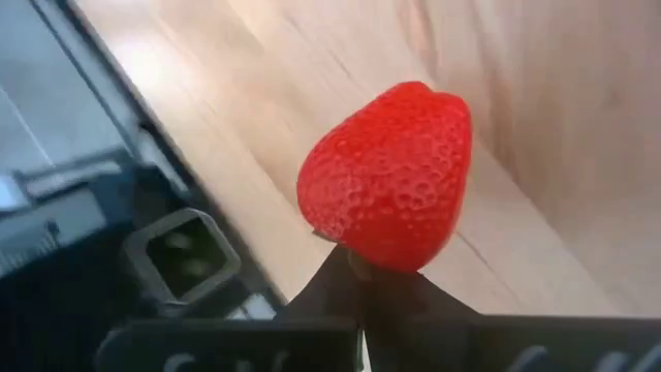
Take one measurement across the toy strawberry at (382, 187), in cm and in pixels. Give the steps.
True span ≈ 4.6 cm
Edges: (352, 248), (431, 89)
Span in the image = sqrt((431 - 352)^2 + (248 - 89)^2) = 178 px
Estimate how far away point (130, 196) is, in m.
0.20
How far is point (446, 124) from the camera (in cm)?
8.0
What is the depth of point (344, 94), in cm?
12.9
